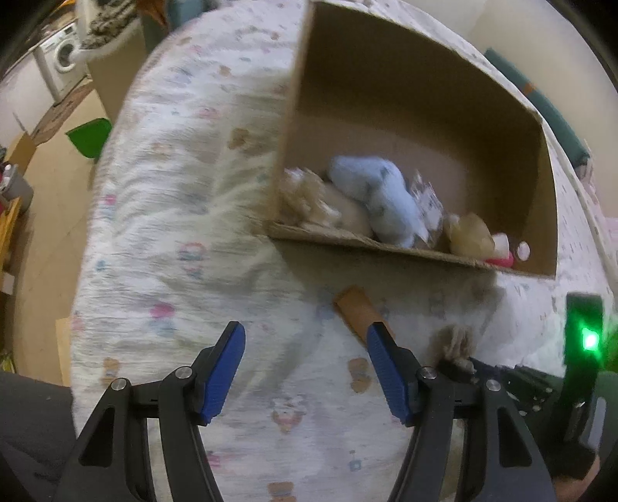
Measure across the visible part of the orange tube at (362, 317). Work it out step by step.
Real size ≈ 2.5 cm
Edge pixels: (348, 327), (375, 308)
Size in pixels = √((375 − 348)² + (327 − 308)²) = 33 px
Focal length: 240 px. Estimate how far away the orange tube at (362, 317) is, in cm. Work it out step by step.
Distance from the camera = focal length × real size ÷ size in pixels = 240 × 2.5 ÷ 33 = 18.2 cm
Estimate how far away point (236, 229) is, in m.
0.179
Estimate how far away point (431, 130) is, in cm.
21.8
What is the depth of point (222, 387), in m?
0.079
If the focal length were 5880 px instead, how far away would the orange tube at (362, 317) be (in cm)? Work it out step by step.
Distance from the camera = focal length × real size ÷ size in pixels = 5880 × 2.5 ÷ 33 = 445.5 cm
